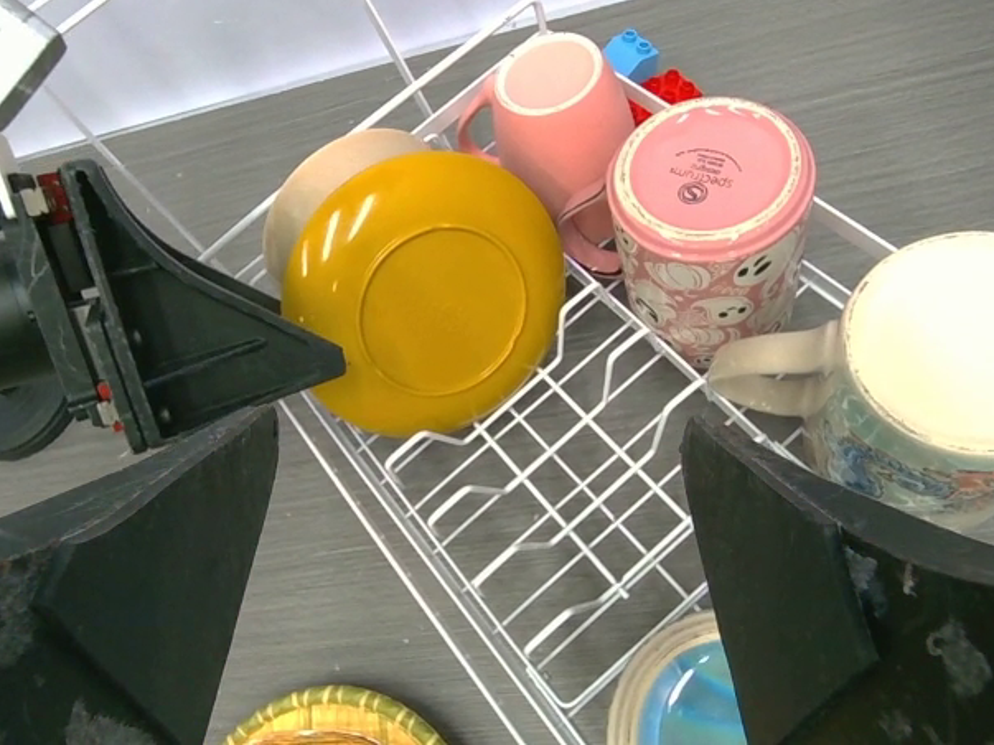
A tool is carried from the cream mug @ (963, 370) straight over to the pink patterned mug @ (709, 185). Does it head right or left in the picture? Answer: left
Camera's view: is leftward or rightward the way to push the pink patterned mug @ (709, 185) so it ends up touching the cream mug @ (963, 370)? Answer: rightward
